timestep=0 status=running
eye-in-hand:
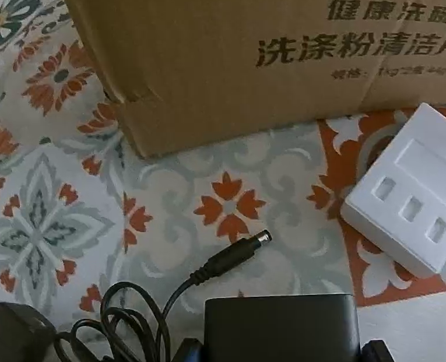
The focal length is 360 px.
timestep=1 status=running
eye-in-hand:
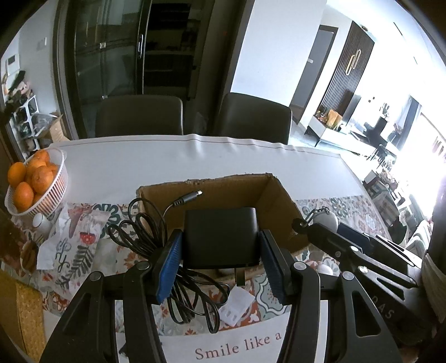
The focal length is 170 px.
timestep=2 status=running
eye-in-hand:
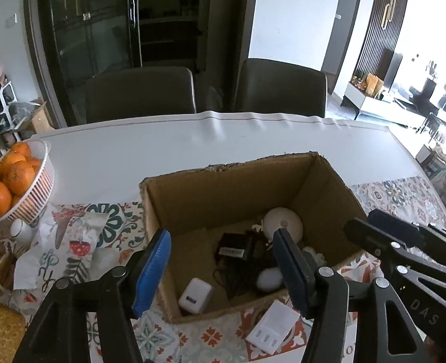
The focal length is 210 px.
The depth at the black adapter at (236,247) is 11.0 inches.
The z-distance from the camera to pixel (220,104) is 65.9 inches.
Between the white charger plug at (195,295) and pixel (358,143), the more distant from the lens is pixel (358,143).
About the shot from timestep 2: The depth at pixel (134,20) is 35.8 inches.
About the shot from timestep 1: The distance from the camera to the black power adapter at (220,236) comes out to 4.3 inches.
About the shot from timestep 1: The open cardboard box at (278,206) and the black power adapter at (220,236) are 8.6 inches apart.
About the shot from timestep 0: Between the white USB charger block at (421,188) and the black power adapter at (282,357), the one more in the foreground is the black power adapter.
